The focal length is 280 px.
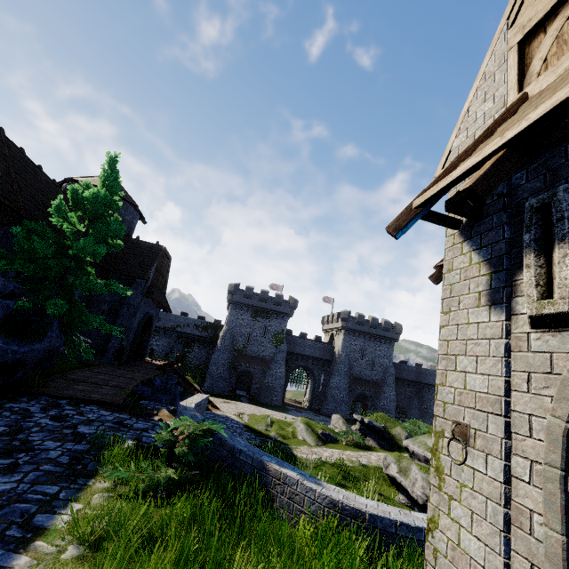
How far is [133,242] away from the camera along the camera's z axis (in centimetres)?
2170

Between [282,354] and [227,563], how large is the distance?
143 ft

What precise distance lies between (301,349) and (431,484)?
156ft

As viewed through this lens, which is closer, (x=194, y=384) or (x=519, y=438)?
(x=519, y=438)

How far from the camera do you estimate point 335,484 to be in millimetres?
12117

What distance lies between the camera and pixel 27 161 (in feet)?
42.8

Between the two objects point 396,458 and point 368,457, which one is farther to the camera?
point 368,457

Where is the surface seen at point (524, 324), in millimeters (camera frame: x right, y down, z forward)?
(2331, 385, 2768)

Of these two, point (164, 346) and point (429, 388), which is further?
point (429, 388)

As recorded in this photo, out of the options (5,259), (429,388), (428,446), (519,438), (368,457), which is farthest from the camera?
(429,388)

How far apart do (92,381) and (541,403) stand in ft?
46.9

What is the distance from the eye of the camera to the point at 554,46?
3.26m

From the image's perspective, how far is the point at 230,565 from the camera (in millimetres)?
3582

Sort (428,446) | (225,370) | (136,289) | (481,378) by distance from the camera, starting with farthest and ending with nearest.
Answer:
(225,370)
(136,289)
(428,446)
(481,378)

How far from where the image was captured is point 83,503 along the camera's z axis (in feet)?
13.9

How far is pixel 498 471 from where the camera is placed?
8.59 feet

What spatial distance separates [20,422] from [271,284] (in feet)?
168

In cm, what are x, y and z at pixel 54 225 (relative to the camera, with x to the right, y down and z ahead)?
(-1097, -282, 1358)

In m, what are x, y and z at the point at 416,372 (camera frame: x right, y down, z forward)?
(23.80, 15.95, 51.28)

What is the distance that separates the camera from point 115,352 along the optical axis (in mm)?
18578

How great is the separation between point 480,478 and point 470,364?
1088 millimetres

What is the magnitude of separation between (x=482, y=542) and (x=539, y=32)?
225 inches

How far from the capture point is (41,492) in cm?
423
